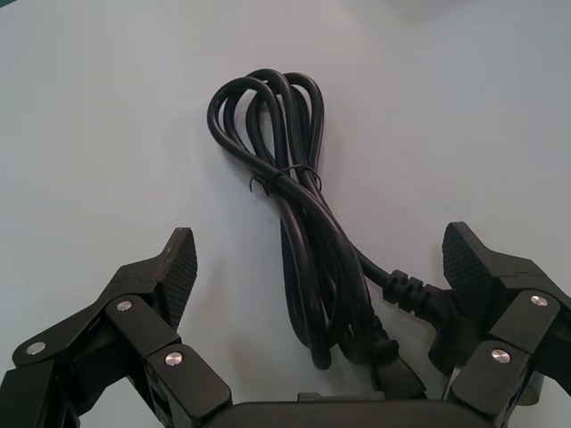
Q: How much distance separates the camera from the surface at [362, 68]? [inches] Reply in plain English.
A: The surface at [362, 68] appears at a camera distance of 8.9 in.
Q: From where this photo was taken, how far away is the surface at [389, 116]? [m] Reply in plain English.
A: Measured from the camera, the surface at [389, 116] is 0.206 m away.
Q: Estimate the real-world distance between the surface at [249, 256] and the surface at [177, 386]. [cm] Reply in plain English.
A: The surface at [177, 386] lies at a distance from the surface at [249, 256] of about 11.1 cm.
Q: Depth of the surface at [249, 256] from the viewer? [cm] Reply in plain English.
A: Measured from the camera, the surface at [249, 256] is 18.7 cm away.
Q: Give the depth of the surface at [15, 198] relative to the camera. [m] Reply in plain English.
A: The estimated depth of the surface at [15, 198] from the camera is 0.237 m.
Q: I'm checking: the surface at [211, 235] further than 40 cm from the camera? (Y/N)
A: N
